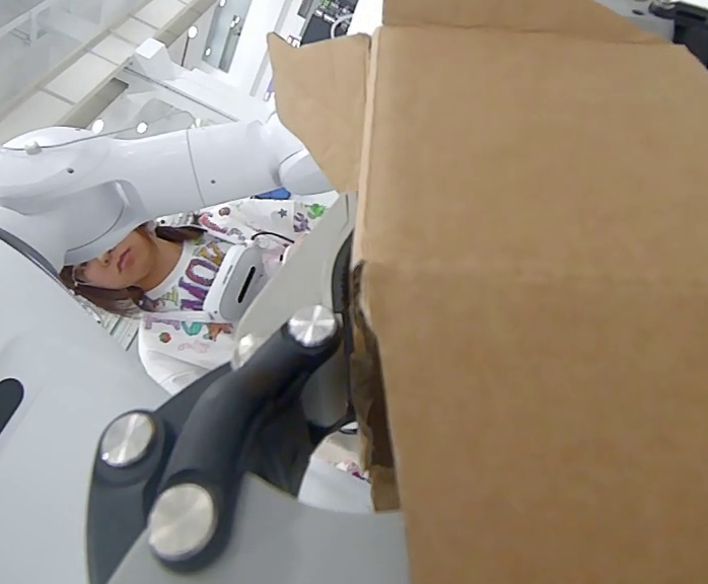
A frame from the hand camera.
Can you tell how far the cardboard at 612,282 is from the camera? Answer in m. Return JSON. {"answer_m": 0.066}
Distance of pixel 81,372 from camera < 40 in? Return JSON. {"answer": true}
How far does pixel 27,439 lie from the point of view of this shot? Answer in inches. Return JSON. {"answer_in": 14.6}
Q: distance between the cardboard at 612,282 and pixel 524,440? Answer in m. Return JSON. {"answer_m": 0.025}
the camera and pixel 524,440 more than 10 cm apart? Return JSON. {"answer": false}
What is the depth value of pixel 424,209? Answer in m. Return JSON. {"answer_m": 0.077}
